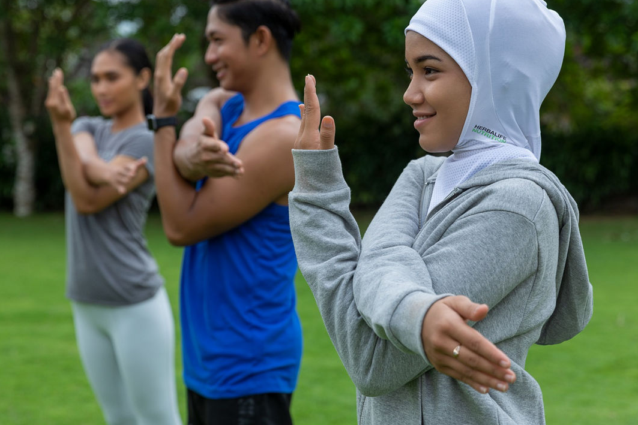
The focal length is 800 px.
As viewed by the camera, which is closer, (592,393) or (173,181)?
(173,181)

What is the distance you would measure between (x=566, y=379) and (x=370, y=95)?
10.8 m

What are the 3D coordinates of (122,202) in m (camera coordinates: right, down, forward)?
(-0.90, -0.04, 3.63)

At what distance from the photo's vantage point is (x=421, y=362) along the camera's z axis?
1438 mm

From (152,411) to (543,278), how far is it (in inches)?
92.8

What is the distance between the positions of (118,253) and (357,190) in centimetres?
1138

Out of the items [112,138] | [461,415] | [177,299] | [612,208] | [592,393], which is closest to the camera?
[461,415]

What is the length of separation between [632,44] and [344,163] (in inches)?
221

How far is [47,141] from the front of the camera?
15.3 meters

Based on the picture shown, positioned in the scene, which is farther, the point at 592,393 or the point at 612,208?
the point at 612,208

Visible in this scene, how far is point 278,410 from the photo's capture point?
269cm

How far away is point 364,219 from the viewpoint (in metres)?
14.0

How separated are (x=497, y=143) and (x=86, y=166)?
2.41 meters

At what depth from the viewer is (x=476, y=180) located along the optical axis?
4.98 feet

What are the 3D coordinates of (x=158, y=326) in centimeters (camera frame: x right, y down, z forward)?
(-71, 50, 351)

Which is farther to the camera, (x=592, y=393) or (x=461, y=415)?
(x=592, y=393)

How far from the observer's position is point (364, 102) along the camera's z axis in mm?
15903

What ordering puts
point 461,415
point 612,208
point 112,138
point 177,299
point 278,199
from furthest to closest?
point 612,208 → point 177,299 → point 112,138 → point 278,199 → point 461,415

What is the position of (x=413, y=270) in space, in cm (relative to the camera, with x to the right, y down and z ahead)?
(17, 10, 142)

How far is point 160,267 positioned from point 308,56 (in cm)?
623

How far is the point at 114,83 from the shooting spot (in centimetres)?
377

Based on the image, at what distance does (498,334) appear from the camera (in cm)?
146

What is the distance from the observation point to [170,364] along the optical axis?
3.52m
